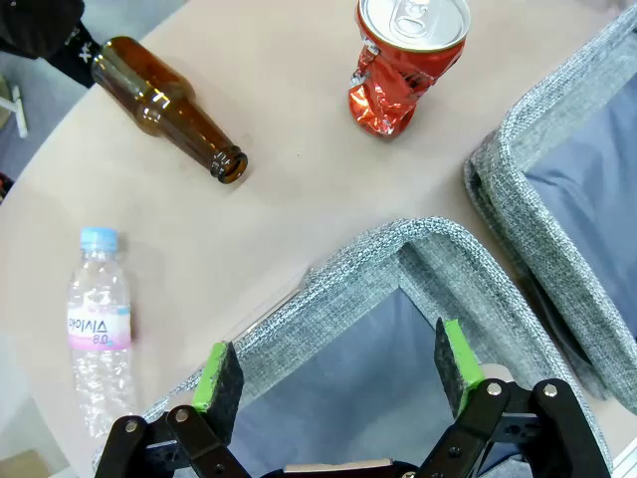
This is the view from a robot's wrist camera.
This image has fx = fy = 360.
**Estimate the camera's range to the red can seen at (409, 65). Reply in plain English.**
It's about 149 mm away.

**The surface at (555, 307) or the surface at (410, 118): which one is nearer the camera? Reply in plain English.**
The surface at (555, 307) is nearer.

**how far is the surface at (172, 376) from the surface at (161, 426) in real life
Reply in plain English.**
Roughly 193 mm.

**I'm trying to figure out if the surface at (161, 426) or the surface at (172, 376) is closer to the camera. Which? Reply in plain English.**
Looks like the surface at (161, 426).

